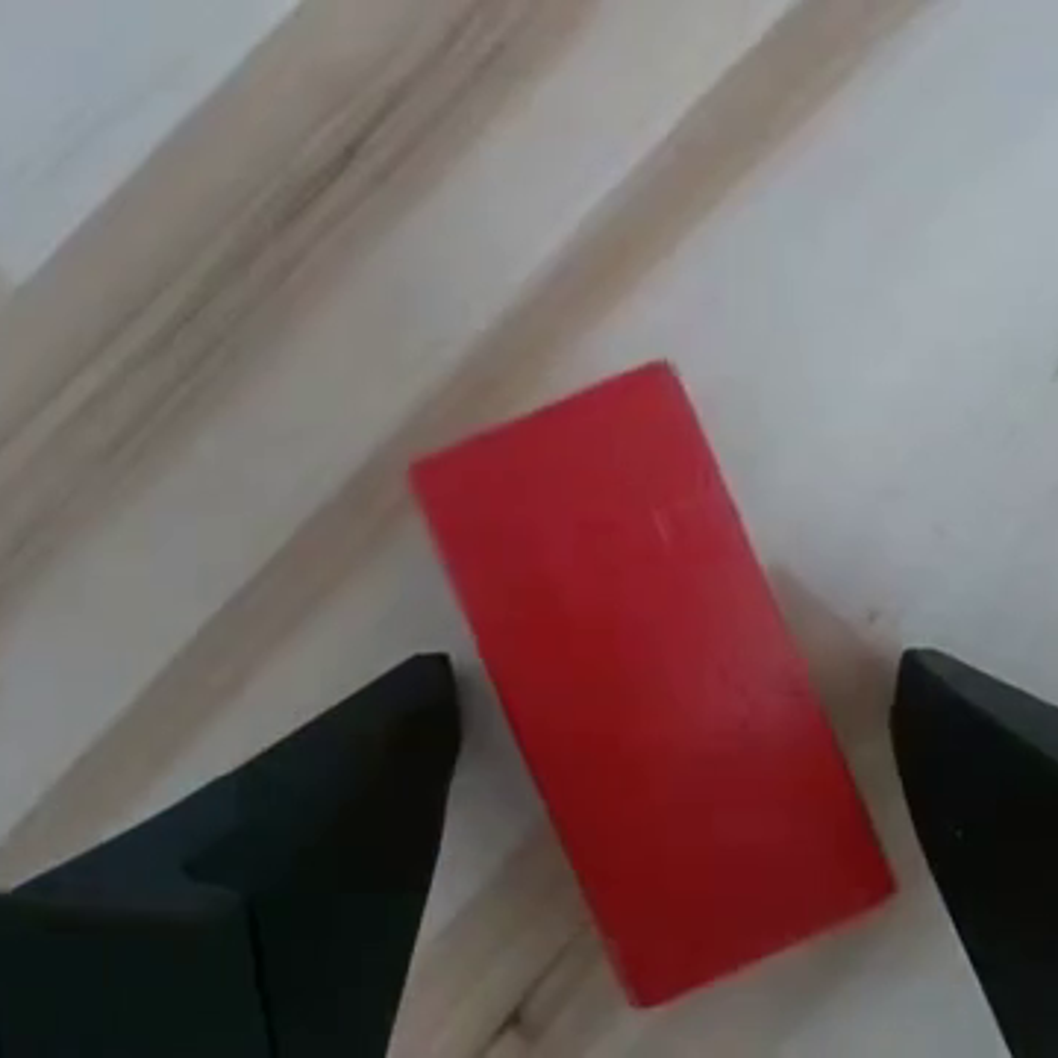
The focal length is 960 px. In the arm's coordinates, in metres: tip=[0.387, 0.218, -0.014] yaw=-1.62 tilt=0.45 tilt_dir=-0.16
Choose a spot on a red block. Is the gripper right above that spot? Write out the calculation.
Red block: pixel (656, 683)
Where the gripper would land: (676, 698)
Offset right in the image ≈ -0.006 m
Offset up in the image ≈ 0.004 m
Image right, in the arm's axes = (cos(yaw), sin(yaw)) = (cos(-1.62), sin(-1.62)) = (-0.049, -0.999)
Image up, in the arm's axes = (-sin(yaw), cos(yaw)) = (0.999, -0.049)
Move = offset right * image right + offset up * image up = -0.006 * (-0.049, -0.999) + 0.004 * (0.999, -0.049) = (0.004, 0.006) m
Target = tip + move = (0.387, 0.218) + (0.004, 0.006) = (0.391, 0.224) m
Distance to move = sqrt(0.004^2 + 0.006^2) = 0.007 m
Lined up (within 0.02 m)? 0.007 < 0.02, so yes
